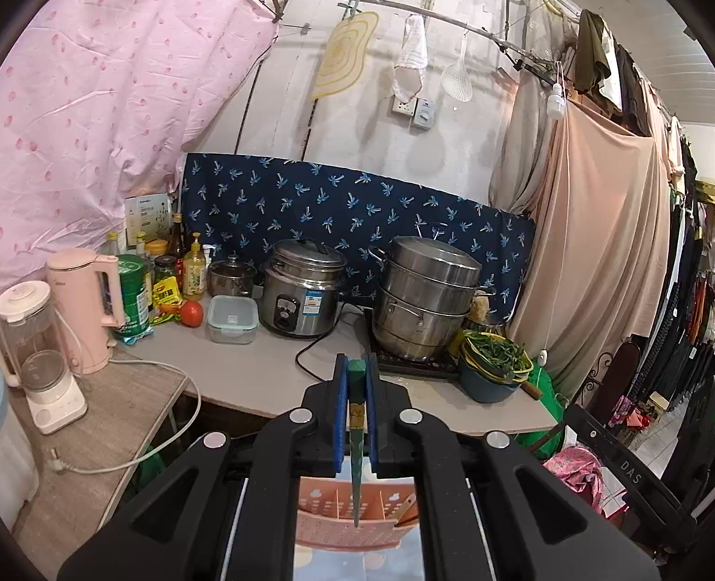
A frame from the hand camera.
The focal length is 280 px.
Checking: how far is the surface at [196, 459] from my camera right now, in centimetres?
approx. 5.3 cm

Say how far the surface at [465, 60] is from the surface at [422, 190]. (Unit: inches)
approx. 27.8 in

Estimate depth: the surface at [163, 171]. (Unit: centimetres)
approx. 76.0 cm

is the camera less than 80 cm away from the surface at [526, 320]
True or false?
false

